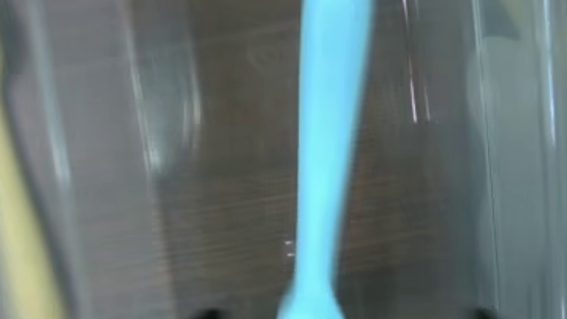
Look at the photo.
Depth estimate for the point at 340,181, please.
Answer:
Estimated at 212 mm.
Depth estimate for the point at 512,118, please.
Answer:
Estimated at 205 mm.
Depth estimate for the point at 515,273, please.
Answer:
Estimated at 212 mm.
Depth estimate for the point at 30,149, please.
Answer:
Estimated at 217 mm.
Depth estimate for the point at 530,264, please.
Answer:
Estimated at 211 mm.
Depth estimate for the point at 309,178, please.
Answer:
Estimated at 212 mm.
